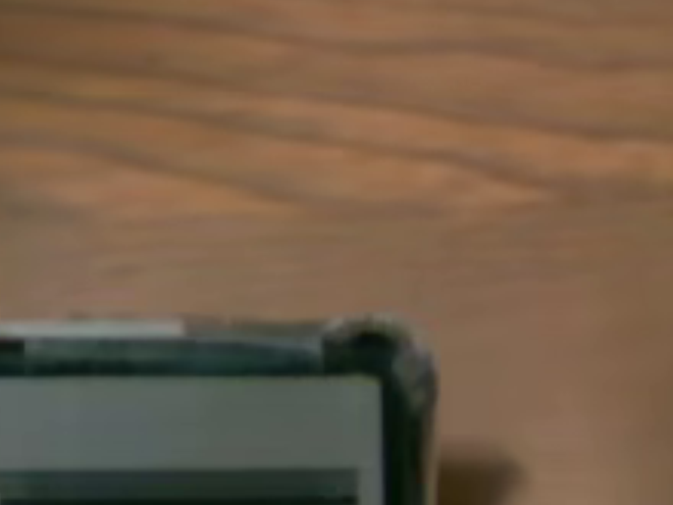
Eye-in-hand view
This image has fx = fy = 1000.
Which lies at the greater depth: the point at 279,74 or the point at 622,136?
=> the point at 622,136
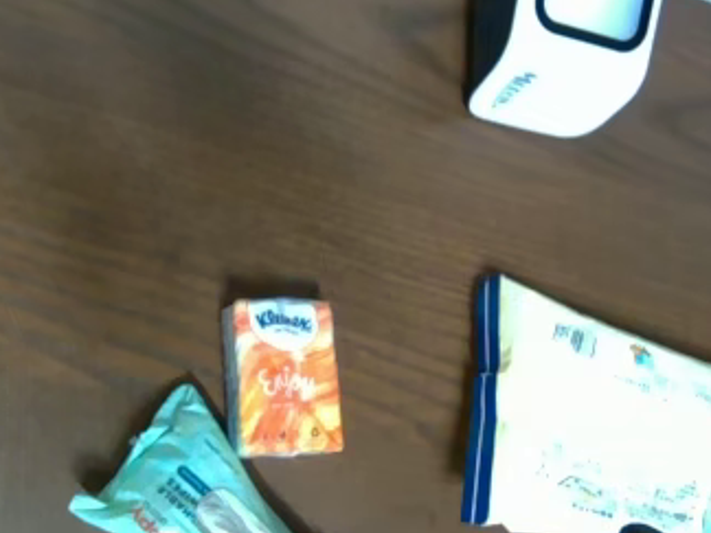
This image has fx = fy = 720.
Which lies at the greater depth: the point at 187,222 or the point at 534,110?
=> the point at 534,110
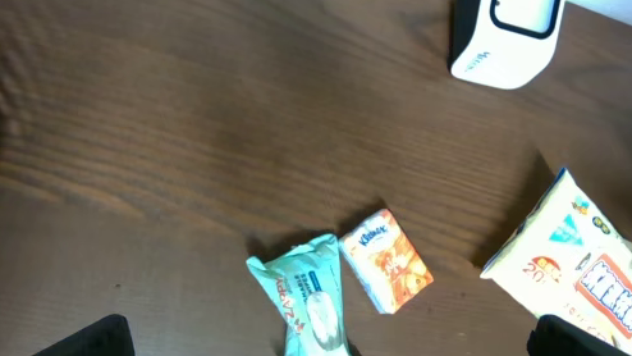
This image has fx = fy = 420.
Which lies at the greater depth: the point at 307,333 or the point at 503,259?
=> the point at 503,259
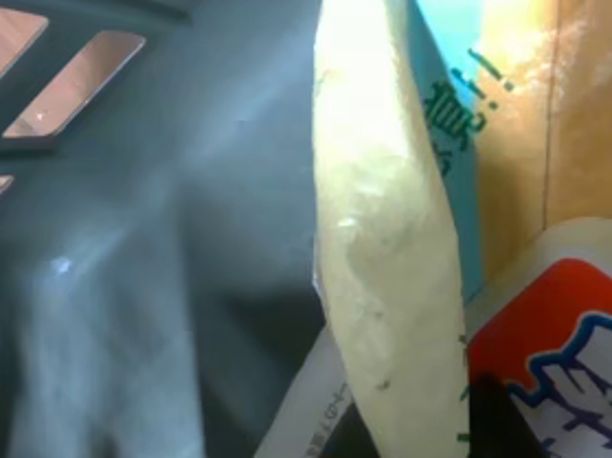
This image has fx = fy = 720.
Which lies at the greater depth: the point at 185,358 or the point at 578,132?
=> the point at 185,358
